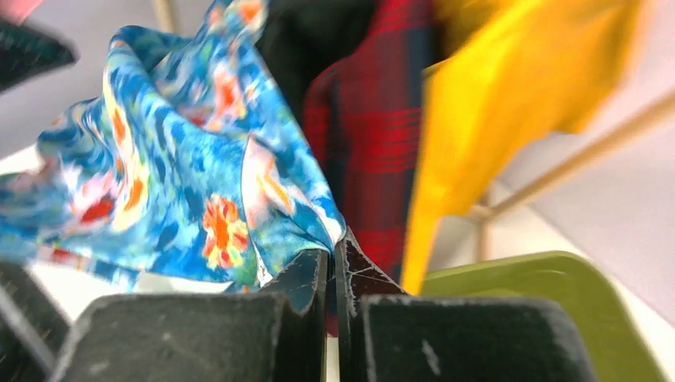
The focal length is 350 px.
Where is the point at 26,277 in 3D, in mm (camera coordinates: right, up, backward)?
(-417, -115, -461)

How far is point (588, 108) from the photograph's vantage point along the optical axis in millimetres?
479

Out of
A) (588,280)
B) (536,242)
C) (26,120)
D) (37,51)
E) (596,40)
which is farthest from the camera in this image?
(536,242)

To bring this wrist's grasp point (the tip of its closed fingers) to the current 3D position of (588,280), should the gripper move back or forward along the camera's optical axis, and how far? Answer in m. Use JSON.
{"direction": "forward", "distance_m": 0.319}

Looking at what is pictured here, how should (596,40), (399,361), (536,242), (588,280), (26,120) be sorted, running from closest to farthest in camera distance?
1. (399,361)
2. (596,40)
3. (588,280)
4. (26,120)
5. (536,242)

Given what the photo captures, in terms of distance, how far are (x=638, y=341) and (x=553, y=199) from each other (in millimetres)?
293

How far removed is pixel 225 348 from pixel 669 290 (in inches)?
33.47

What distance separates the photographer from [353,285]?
0.270 feet

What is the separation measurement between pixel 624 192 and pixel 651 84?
7.34 inches

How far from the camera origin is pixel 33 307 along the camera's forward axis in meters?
0.45

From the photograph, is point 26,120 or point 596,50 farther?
point 26,120

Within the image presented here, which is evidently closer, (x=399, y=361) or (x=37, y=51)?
(x=399, y=361)

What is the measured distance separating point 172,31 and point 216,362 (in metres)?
0.56

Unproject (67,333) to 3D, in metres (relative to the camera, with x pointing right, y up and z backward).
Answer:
(-0.349, -0.183, -0.443)

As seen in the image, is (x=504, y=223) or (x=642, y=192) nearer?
(x=642, y=192)

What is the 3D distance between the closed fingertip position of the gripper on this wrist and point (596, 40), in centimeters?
42.6

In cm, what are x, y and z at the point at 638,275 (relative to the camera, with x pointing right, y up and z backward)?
(56.1, -15.4, -63.1)

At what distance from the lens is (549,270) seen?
1.632 ft

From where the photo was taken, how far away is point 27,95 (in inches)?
20.52

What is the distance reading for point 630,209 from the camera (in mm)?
574

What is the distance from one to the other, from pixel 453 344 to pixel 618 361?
590 millimetres

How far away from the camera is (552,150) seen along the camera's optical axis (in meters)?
0.60

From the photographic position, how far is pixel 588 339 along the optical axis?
48.5 cm

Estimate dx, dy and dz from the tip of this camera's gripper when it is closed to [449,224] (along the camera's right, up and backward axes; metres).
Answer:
(0.213, -0.042, -0.490)

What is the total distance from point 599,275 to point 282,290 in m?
0.53

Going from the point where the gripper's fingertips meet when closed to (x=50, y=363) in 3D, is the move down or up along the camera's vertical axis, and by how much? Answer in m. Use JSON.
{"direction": "down", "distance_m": 0.193}

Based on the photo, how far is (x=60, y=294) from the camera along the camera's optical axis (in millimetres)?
460
